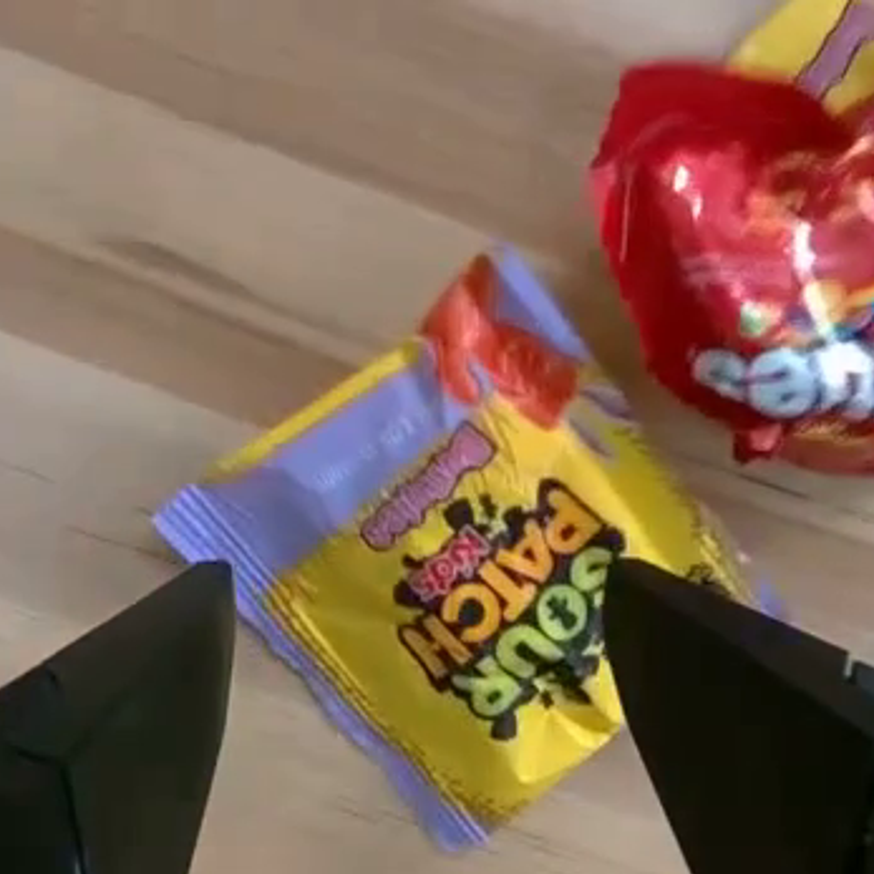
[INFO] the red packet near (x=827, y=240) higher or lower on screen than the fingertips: higher
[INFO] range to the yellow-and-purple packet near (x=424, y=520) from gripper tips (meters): 0.026
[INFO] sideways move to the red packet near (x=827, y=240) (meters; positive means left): -0.060
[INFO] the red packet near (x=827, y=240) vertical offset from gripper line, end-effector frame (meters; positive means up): 0.043
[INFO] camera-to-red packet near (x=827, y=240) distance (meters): 0.121
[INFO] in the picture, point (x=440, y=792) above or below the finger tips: below
